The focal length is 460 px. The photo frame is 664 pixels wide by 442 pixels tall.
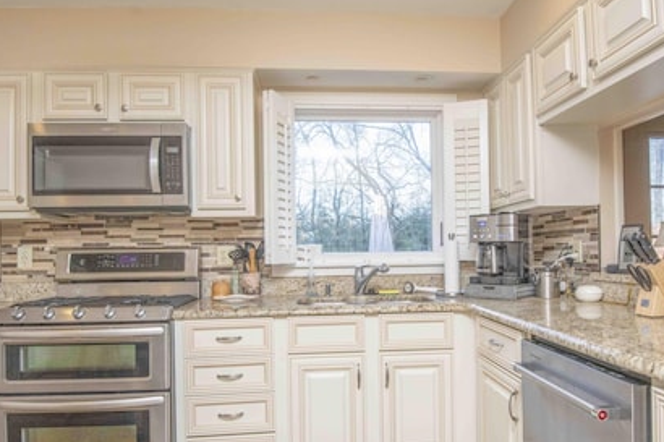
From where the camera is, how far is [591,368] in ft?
3.88

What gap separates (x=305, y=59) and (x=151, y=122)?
34.8 inches

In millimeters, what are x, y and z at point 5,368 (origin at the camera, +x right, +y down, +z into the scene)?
(-1443, 660, 2095)

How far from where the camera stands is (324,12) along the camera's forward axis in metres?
2.64

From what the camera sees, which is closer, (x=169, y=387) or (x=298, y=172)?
(x=169, y=387)

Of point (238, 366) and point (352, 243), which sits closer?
point (238, 366)

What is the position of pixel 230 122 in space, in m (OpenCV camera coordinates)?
(-0.53, -0.52, 2.55)

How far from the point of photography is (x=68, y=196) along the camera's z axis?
2.42 m

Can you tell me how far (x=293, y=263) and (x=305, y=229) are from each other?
0.30m

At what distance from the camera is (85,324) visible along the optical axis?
6.86ft

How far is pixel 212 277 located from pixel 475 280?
150cm

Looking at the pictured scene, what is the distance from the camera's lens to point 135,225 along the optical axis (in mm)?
2748

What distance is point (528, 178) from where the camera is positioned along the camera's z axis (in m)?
2.30

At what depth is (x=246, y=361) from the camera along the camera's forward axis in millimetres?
2145

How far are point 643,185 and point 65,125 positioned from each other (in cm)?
279

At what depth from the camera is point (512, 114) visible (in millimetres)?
2491

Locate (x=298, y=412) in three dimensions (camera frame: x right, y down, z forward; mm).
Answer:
(-153, 903, 2143)

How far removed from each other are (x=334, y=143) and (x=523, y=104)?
1.15 metres

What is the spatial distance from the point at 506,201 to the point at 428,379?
1.07 meters

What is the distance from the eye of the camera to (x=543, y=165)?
87.7 inches

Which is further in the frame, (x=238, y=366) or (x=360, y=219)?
(x=360, y=219)
